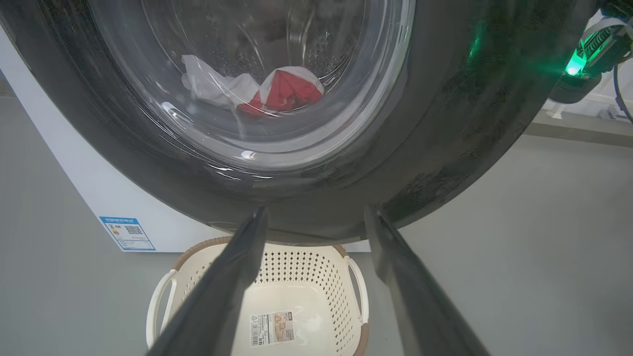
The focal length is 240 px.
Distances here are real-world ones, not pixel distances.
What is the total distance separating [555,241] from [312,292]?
733mm

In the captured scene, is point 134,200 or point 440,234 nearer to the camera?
point 134,200

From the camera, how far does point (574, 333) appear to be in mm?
488

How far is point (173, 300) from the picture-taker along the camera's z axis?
366 mm

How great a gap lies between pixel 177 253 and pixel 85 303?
181 mm

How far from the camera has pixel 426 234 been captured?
2.157 ft

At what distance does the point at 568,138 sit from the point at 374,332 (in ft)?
4.661

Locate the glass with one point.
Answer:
(277,89)

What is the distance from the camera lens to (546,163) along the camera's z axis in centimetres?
97.8

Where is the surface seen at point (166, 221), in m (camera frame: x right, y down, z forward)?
(-0.277, 0.092, 0.454)

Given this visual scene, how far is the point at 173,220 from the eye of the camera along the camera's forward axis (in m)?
0.453

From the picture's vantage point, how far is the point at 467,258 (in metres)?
0.609

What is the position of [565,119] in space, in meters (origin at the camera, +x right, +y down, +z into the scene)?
(1.269, -0.270, 1.162)

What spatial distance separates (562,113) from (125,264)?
188.3cm

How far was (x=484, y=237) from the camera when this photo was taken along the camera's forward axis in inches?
26.19

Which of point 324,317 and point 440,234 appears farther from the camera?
point 440,234

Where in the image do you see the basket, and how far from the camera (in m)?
[306,277], 0.505 m

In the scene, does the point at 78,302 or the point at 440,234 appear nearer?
the point at 78,302

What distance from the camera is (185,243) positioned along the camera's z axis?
0.508 metres
